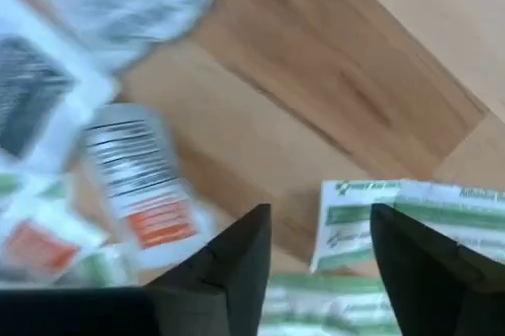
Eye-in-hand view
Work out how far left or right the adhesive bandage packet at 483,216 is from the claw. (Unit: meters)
0.068 meters right
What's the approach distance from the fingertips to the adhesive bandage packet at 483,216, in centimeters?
2.1 centimeters
